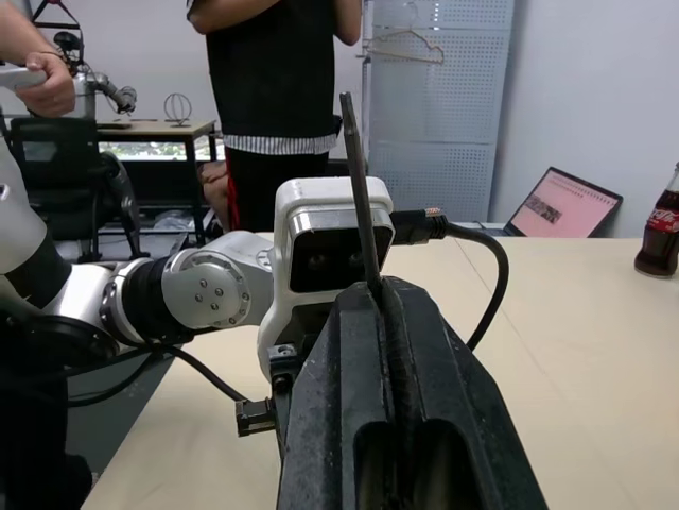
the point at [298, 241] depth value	15 centimeters
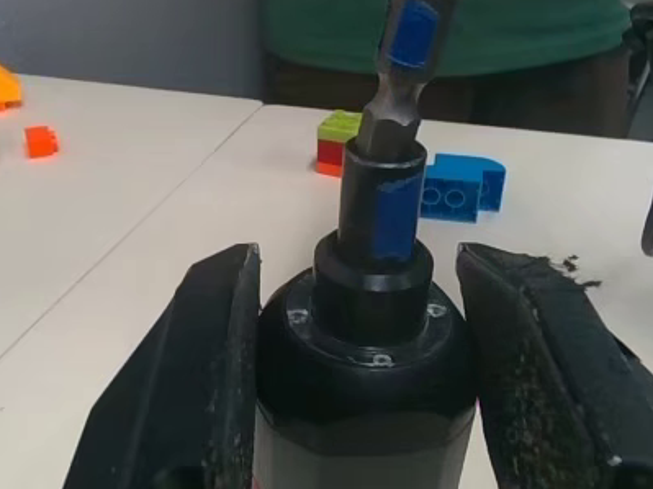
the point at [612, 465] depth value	6 centimeters
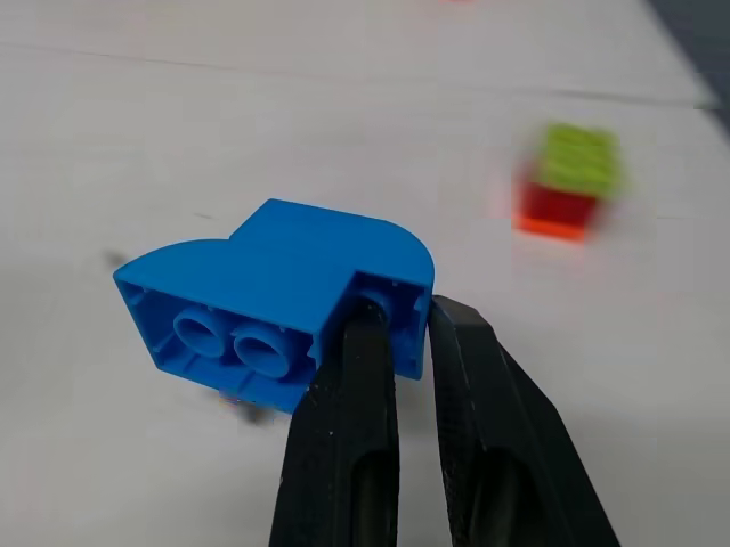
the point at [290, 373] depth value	10 centimeters
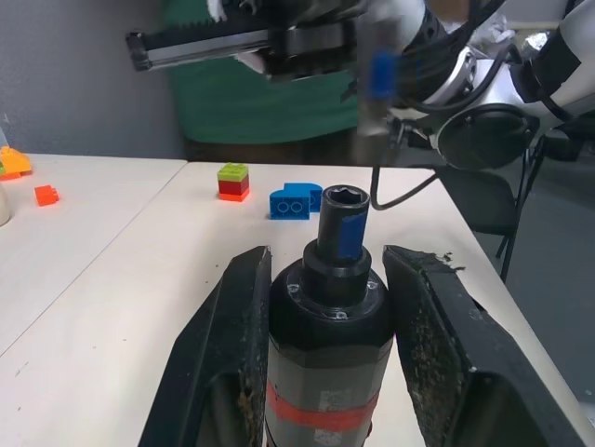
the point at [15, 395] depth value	24 centimeters
